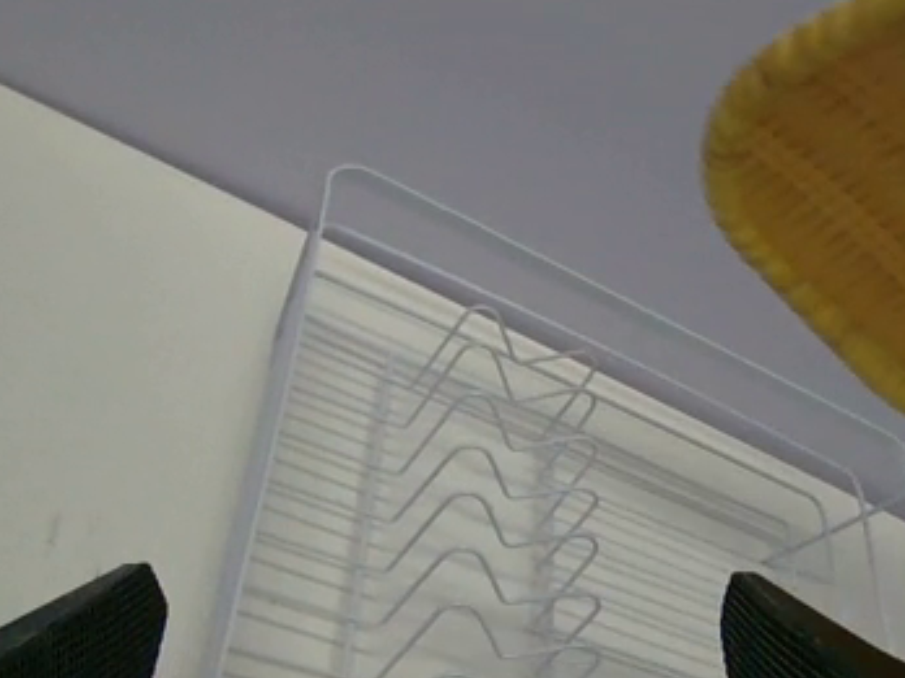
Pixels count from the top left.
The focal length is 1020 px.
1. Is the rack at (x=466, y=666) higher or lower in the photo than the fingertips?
Lower.
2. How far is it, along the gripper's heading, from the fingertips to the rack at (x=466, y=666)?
170mm forward.
